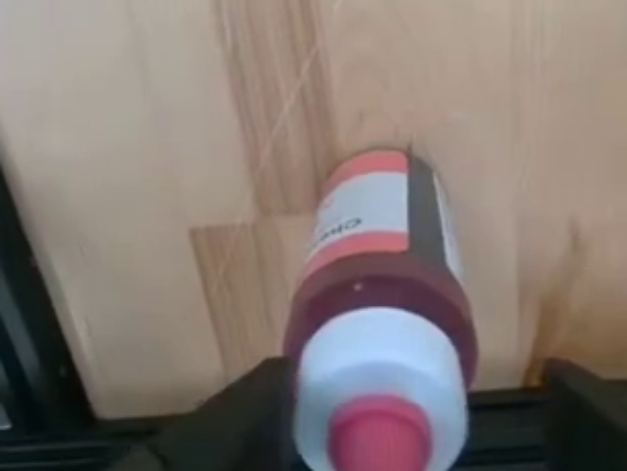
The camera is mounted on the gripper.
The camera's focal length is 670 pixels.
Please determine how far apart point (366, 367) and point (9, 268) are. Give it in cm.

Estimated: 14.1 centimeters.

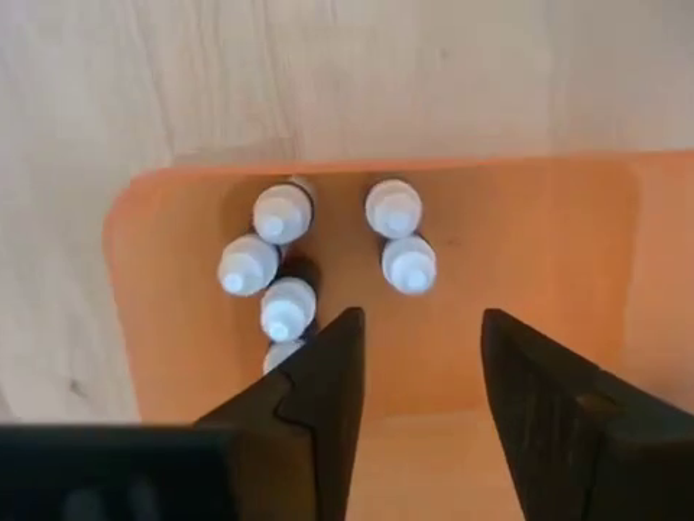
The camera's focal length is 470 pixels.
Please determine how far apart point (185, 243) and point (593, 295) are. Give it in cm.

Estimated: 16.6 centimeters.

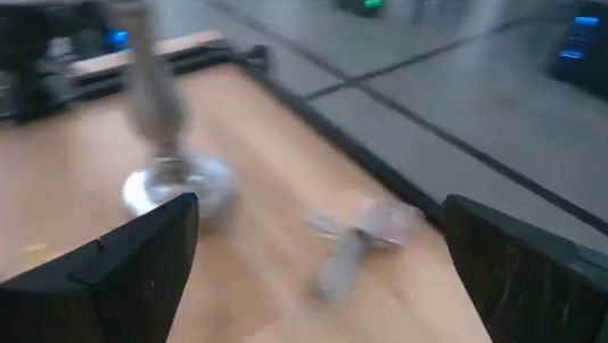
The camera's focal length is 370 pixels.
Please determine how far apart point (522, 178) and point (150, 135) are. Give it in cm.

Estimated: 202.9 centimeters.

